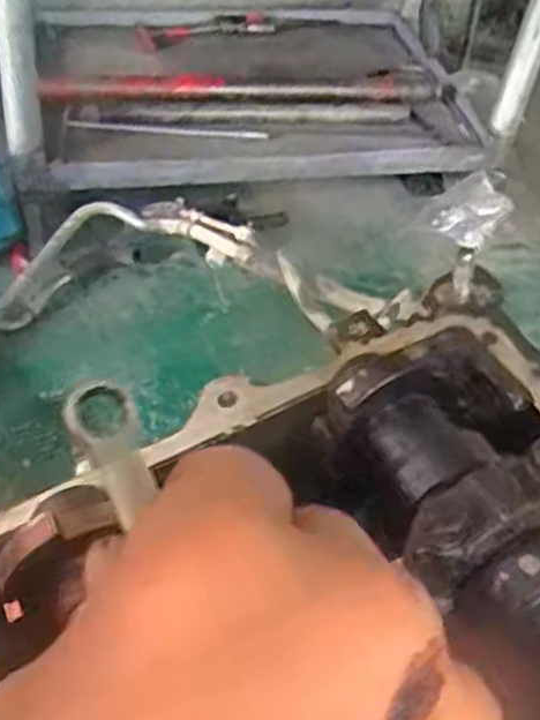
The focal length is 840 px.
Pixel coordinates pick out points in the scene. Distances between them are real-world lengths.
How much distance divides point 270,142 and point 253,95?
0.226 ft

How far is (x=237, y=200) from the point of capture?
1.140m

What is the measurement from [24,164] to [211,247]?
0.871 feet

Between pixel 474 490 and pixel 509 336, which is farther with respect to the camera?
pixel 509 336

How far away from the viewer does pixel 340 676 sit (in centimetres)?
10.8

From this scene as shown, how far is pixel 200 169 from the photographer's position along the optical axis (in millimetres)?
1118

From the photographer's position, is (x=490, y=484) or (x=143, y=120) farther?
(x=143, y=120)

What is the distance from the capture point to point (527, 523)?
8.16 inches

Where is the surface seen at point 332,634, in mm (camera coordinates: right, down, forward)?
(8, 35, 110)

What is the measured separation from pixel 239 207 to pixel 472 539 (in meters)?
0.980

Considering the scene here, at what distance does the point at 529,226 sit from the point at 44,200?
686 millimetres

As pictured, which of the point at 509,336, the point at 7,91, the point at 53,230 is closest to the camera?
the point at 509,336

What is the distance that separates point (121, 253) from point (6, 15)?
31.0 centimetres

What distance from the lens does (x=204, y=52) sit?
4.378 ft

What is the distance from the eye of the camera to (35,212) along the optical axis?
1.066 metres

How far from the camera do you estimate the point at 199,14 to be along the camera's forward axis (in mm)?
1330

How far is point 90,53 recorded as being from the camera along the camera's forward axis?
1.207 metres

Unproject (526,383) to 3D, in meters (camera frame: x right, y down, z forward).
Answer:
(0.078, 0.007, 0.261)

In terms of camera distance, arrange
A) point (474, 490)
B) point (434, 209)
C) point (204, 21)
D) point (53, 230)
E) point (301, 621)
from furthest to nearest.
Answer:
point (204, 21), point (434, 209), point (53, 230), point (474, 490), point (301, 621)

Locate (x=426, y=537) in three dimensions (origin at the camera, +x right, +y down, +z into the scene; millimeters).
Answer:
(38, 43, 207)

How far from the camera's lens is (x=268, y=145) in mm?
1135

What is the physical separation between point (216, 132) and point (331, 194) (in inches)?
7.09

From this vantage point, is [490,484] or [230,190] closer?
[490,484]
